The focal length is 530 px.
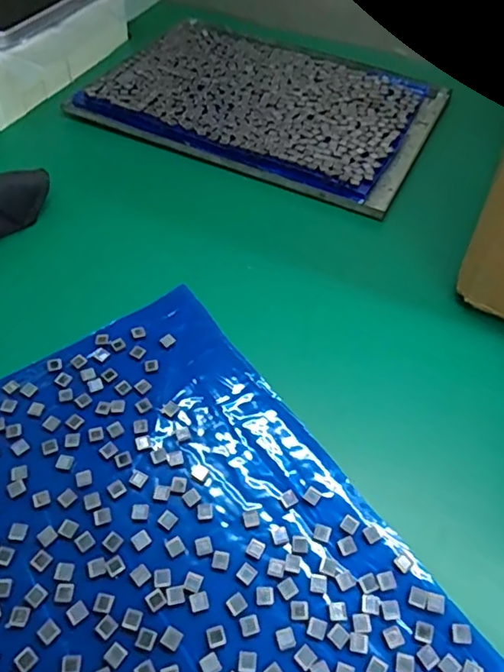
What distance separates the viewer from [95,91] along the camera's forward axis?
39.0 cm

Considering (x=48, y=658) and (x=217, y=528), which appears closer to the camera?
(x=48, y=658)

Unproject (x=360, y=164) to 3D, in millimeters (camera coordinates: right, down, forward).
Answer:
(71, -113, 353)

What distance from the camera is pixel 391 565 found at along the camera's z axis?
0.672ft

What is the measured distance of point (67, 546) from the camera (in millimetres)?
207

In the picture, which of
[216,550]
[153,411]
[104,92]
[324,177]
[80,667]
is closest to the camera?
[80,667]

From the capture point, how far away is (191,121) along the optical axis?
0.374m

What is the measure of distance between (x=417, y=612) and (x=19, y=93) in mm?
409

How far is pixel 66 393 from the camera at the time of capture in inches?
9.81

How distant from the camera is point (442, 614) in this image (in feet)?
0.637

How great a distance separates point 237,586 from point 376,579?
0.053m

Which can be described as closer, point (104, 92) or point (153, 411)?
point (153, 411)

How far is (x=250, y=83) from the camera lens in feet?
1.351

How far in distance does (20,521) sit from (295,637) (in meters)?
0.115

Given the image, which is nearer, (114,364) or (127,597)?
(127,597)

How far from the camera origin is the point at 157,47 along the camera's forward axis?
43.6 cm

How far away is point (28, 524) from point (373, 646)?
0.138 metres

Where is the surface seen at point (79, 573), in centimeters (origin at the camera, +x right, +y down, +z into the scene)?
(-6.5, 8.9, 20.1)

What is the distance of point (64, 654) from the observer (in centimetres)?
18.5

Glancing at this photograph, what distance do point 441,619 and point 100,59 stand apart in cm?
47.0

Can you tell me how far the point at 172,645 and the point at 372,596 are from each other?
0.243 feet

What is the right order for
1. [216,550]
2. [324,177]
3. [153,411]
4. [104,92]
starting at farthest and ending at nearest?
[104,92] > [324,177] > [153,411] > [216,550]

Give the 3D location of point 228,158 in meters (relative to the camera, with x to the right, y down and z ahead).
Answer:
(-0.015, -0.118, 0.355)
